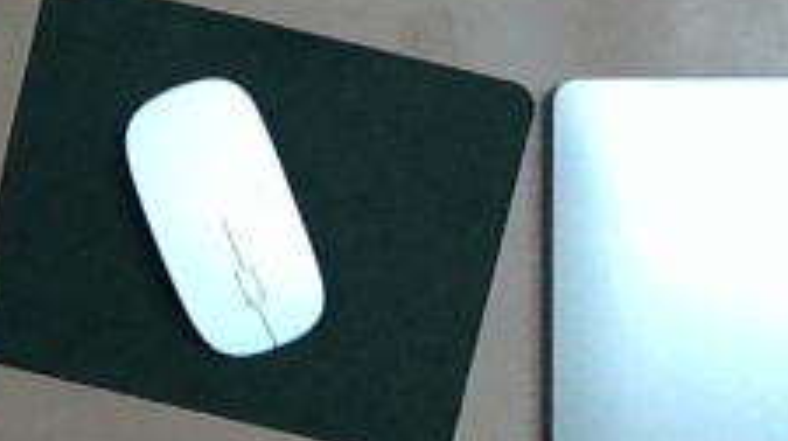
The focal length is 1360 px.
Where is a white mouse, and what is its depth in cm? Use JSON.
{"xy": [225, 225], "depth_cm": 53.5}
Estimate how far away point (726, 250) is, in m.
0.551
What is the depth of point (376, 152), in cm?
55.5
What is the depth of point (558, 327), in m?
0.554
